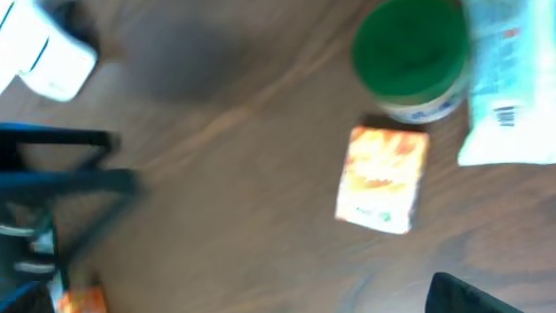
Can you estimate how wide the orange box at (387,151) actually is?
Approximately 5.4 centimeters.
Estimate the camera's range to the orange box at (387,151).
Somewhere near 27.3 centimeters.
